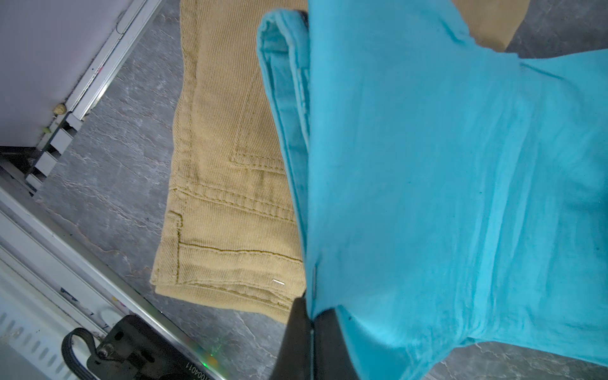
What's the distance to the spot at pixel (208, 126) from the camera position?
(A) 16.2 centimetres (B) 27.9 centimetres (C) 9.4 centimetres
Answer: A
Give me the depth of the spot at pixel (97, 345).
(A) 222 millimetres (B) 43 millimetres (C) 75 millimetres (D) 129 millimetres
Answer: A
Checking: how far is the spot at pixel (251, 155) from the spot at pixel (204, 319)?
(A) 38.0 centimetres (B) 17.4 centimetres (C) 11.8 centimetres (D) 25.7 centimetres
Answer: B
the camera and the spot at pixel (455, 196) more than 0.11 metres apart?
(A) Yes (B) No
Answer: A
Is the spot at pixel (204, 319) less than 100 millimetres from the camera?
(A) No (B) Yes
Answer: A
